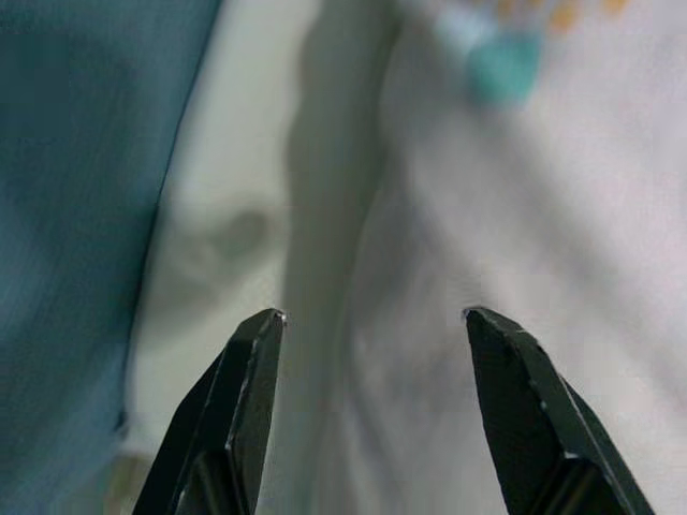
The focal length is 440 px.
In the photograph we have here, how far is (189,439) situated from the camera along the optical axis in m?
0.07

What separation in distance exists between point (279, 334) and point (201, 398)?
37 mm

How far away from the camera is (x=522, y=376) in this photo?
82 mm

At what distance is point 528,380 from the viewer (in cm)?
8.0

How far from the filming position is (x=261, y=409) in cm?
8.9

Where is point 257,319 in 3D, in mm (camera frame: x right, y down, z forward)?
(-21, 15, 101)

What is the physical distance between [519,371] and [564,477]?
0.02 metres

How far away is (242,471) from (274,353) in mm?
33

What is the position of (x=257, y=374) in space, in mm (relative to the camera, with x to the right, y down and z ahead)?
(-17, 23, 84)

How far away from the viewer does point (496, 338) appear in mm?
96

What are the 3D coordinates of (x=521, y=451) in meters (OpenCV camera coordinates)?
(0.033, 0.037, 0.081)

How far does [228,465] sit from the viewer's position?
0.07 meters

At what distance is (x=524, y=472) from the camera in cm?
7.9

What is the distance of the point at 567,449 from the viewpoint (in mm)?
68

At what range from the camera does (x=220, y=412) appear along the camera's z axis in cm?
7.3
